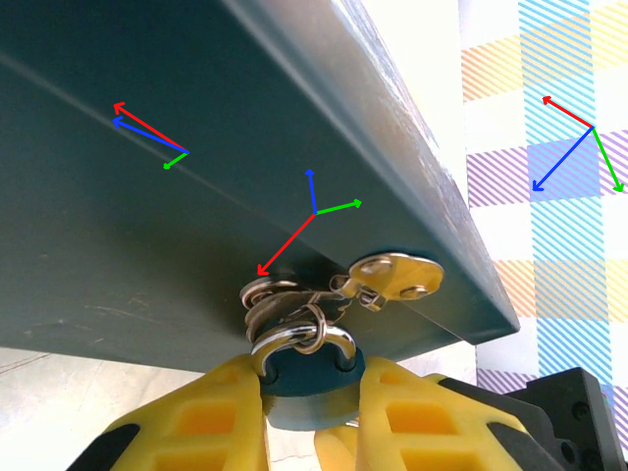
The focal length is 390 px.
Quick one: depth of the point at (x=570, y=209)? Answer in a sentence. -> Judging by eye, the point at (x=570, y=209) is 55.9 centimetres from the camera.
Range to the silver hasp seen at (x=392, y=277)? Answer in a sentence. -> Relative to the camera, the silver hasp seen at (x=392, y=277) sits at a depth of 6.3 centimetres.
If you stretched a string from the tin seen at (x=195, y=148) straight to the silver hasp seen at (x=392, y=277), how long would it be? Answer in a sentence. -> The actual distance between the tin seen at (x=195, y=148) and the silver hasp seen at (x=392, y=277) is close to 3.8 centimetres.
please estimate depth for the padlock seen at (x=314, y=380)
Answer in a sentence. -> The z-distance from the camera to the padlock seen at (x=314, y=380) is 8.1 centimetres.
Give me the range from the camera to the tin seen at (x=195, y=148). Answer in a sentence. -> The tin seen at (x=195, y=148) sits 3.8 centimetres from the camera.
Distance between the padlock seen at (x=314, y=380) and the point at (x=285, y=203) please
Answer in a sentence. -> The Euclidean distance from the padlock seen at (x=314, y=380) to the point at (x=285, y=203) measures 4.9 centimetres.
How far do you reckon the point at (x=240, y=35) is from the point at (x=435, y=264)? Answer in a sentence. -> The estimated distance from the point at (x=435, y=264) to the point at (x=240, y=35) is 4.6 centimetres.
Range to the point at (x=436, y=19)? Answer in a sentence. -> The point at (x=436, y=19) lies at roughly 48.5 centimetres from the camera.
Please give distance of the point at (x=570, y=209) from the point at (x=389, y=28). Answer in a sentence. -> The point at (x=570, y=209) and the point at (x=389, y=28) sit about 40.2 centimetres from each other.
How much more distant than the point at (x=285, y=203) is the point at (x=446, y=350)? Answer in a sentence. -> The depth gap between the point at (x=285, y=203) and the farther point at (x=446, y=350) is 40.2 centimetres.
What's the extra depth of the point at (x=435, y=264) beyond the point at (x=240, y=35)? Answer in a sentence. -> Subtracting the depth of the point at (x=240, y=35) from that of the point at (x=435, y=264) gives 3.2 centimetres.
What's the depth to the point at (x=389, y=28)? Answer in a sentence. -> The depth of the point at (x=389, y=28) is 35.3 centimetres.
